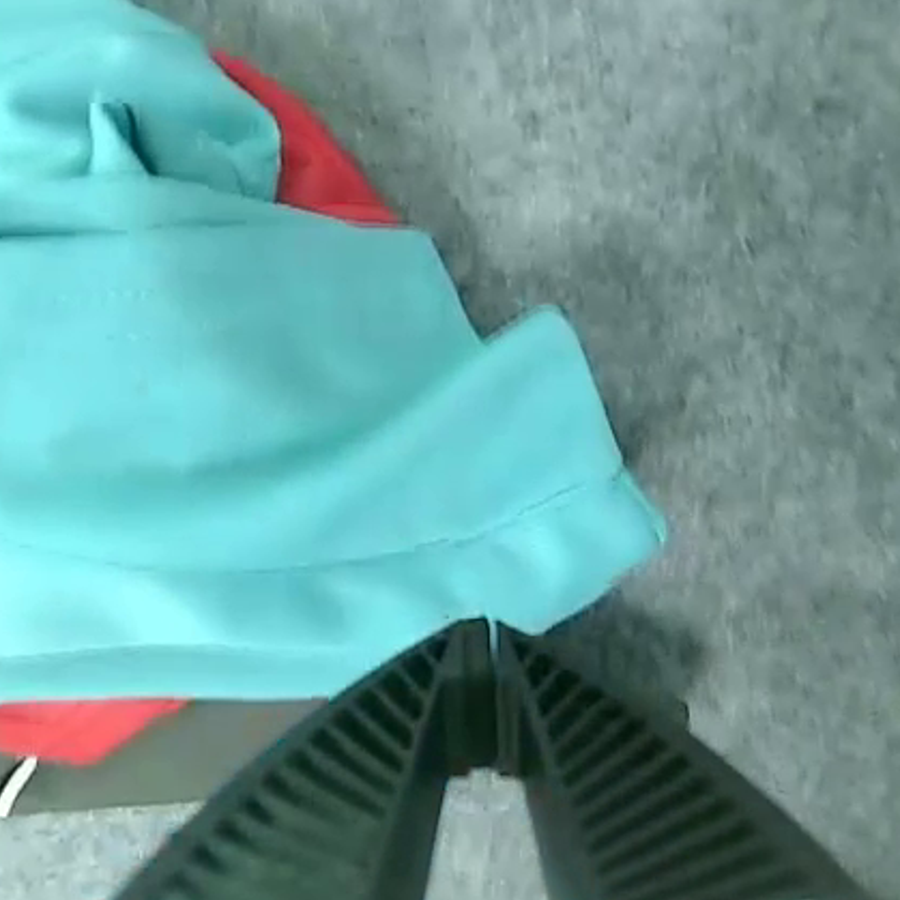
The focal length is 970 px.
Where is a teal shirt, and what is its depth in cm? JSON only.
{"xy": [187, 439], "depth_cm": 16.4}
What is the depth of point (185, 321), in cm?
16.0
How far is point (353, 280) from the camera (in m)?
0.19
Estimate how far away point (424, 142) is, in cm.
23.9
